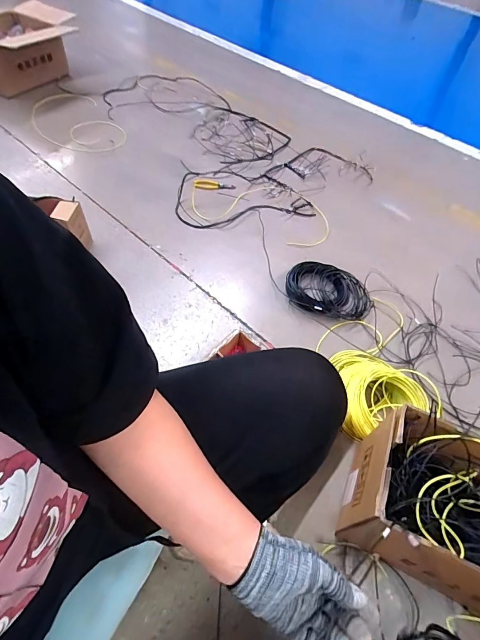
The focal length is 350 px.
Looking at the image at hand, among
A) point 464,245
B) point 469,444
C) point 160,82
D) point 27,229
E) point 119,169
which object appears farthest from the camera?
point 160,82

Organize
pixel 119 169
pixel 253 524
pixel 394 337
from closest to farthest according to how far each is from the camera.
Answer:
pixel 253 524 → pixel 394 337 → pixel 119 169

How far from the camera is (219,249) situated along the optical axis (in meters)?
1.21

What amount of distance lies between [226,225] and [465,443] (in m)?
0.98

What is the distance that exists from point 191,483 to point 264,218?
111.4cm

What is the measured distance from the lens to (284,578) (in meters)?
0.34

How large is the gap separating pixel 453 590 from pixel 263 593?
0.52 metres

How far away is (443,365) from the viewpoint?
991 millimetres

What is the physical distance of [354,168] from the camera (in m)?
1.49

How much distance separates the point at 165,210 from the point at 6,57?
44.59 inches

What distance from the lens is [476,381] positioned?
0.98 metres

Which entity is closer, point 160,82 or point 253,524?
point 253,524

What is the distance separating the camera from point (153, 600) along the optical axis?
65.5 cm

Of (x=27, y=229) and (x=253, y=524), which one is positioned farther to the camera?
(x=253, y=524)

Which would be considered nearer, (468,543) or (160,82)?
(468,543)

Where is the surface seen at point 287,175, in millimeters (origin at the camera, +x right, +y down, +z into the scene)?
(203, -624, 1476)

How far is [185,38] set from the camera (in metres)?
2.15

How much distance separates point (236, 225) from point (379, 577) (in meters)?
1.07

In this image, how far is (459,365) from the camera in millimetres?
1002

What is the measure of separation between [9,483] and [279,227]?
1.21 m

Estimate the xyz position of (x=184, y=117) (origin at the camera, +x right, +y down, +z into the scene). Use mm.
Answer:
(-265, -977, 1642)

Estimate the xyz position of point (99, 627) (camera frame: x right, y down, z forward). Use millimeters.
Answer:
(-172, 375, 447)

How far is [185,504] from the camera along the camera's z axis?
342 mm
